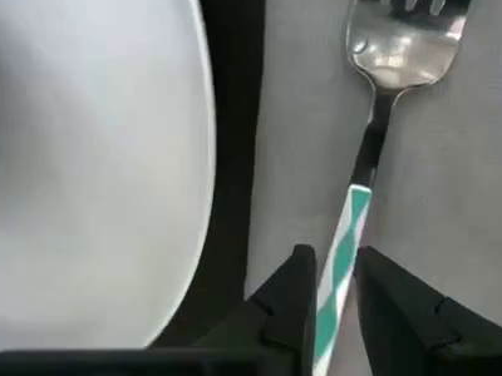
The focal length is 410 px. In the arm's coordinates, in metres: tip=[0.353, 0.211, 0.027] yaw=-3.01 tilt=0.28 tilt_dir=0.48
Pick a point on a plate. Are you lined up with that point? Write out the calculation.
Plate: pixel (58, 268)
Where the gripper would land: (355, 233)
Gap right in the picture: about -0.127 m
Gap up in the picture: about -0.038 m
Picture right, in the arm's axes = (cos(yaw), sin(yaw)) = (cos(-3.01), sin(-3.01)) = (-0.991, -0.131)
Picture up, in the arm's axes = (-sin(yaw), cos(yaw)) = (0.131, -0.991)
Move = gap right * picture right + gap up * picture up = -0.127 * (-0.991, -0.131) + (-0.038) * (0.131, -0.991) = (0.121, 0.054) m
Goal = tip + move = (0.353, 0.211) + (0.121, 0.054) = (0.474, 0.265) m
Distance to move = sqrt(0.121^2 + 0.054^2) = 0.133 m
Lined up (within 0.02 m)? 0.133 >= 0.02, so no
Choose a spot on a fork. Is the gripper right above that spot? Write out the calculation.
Fork: pixel (405, 23)
Where the gripper would land: (355, 233)
Gap right in the picture: about 0.009 m
Gap up in the picture: about 0.060 m
Picture right, in the arm's axes = (cos(yaw), sin(yaw)) = (cos(-3.01), sin(-3.01)) = (-0.991, -0.131)
Picture up, in the arm's axes = (-sin(yaw), cos(yaw)) = (0.131, -0.991)
Move = gap right * picture right + gap up * picture up = 0.009 * (-0.991, -0.131) + 0.060 * (0.131, -0.991) = (-0.001, -0.061) m
Goal = tip + move = (0.353, 0.211) + (-0.001, -0.061) = (0.352, 0.150) m
Distance to move = sqrt((-0.001)^2 + (-0.061)^2) = 0.061 m
Lined up (within 0.02 m)? 0.061 >= 0.02, so no
